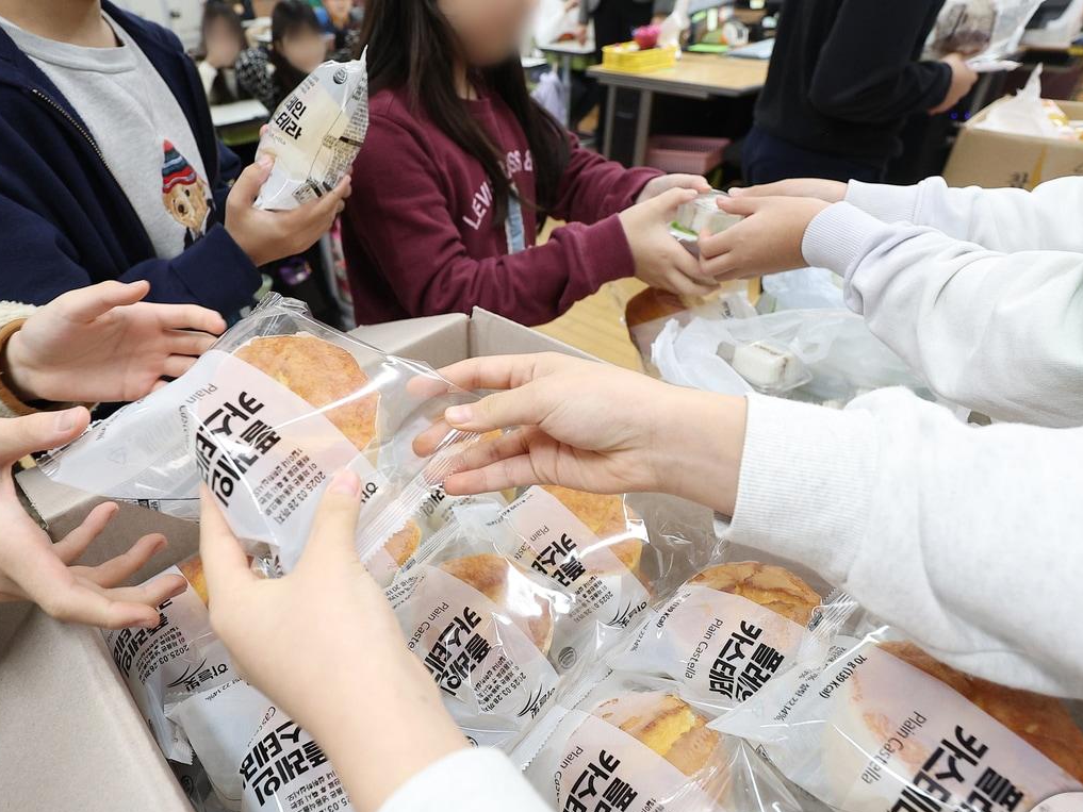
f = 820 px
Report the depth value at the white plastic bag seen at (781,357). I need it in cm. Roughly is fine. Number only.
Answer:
55
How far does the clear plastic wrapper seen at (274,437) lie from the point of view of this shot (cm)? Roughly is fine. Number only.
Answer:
35
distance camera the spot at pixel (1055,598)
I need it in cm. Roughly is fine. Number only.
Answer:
26
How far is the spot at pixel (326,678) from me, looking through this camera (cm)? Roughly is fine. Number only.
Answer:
27
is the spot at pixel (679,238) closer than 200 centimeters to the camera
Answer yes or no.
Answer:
yes
